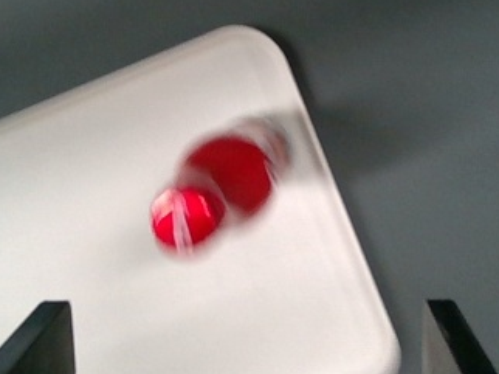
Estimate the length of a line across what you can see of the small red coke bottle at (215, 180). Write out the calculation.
Real span ≈ 4.6 cm
Endpoints: (195, 146), (240, 221)
Span in the image = √((240 - 195)² + (221 - 146)²) = 87 px
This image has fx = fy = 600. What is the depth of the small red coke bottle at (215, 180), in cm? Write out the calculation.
Distance from the camera = focal length × real span / span in the image = 600 × 4.6 / 87 = 31.7 cm
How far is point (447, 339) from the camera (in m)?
0.118
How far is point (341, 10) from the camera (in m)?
0.405
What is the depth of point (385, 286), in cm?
41.2
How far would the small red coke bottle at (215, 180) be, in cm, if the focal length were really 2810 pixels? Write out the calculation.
Distance from the camera = focal length × real span / span in the image = 2810 × 4.6 / 87 = 148.6 cm
